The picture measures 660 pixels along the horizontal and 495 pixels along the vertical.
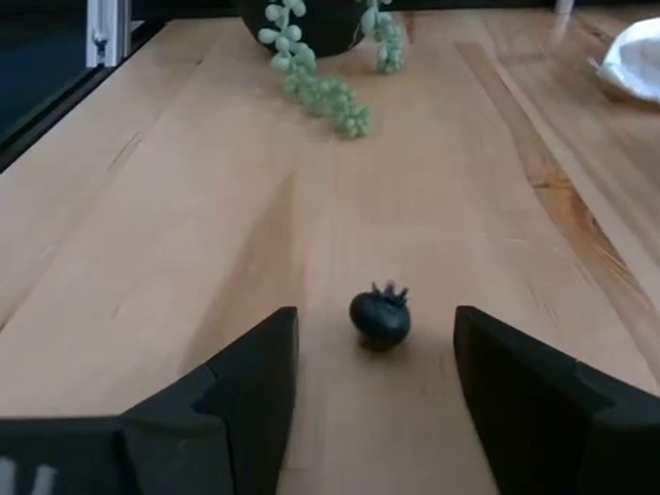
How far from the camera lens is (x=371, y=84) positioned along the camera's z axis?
0.240 m

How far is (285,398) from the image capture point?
3.50 inches

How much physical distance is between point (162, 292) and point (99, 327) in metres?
0.018

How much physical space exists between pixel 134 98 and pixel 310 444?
0.216 m

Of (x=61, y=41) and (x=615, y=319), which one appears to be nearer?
(x=615, y=319)

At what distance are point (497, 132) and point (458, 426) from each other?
140 mm

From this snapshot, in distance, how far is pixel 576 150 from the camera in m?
0.178

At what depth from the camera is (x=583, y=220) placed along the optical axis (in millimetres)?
144

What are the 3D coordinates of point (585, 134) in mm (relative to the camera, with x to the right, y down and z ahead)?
(110, -49, 188)

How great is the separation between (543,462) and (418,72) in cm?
22.8

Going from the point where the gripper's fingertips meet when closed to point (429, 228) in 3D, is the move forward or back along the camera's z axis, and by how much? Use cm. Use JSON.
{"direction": "forward", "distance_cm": 3.6}

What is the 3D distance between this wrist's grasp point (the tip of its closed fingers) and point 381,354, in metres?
0.008

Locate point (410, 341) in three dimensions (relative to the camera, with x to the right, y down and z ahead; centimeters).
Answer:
(2.0, 2.4, 11.1)

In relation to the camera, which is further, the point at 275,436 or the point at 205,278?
the point at 205,278

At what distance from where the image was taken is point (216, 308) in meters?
0.123

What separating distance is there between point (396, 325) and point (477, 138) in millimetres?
117

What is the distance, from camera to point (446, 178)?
0.546 feet

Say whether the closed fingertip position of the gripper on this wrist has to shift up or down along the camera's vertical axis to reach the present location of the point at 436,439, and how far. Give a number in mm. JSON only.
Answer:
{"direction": "down", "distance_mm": 22}

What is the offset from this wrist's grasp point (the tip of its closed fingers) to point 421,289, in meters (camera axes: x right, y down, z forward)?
(0.013, -0.007, 0.016)

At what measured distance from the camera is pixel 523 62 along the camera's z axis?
0.255m

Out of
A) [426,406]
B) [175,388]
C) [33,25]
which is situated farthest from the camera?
[33,25]

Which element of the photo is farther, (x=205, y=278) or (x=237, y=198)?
(x=237, y=198)

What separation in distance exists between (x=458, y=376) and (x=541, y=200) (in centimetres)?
8.3

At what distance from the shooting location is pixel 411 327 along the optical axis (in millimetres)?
115

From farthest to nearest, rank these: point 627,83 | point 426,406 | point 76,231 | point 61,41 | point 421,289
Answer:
point 61,41 → point 627,83 → point 76,231 → point 421,289 → point 426,406

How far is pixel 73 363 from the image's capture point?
4.40 inches

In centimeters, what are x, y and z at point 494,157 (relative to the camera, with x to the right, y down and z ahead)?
(6.6, -3.6, 17.7)
